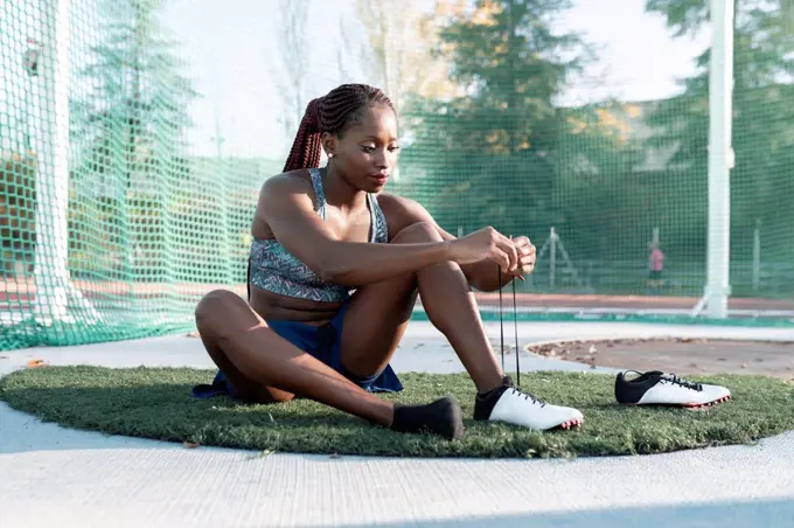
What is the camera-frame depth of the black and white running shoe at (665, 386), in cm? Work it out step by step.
Edges: (614, 387), (730, 392)
Actual span across the view ≈ 38.0 cm
Apparent span = √((730 - 614)² + (392 - 387)²) = 116 px
Focal length ≈ 840 px
Distance = focal length · actual span / apparent span = 840 · 38.0 / 116 = 275.2 cm
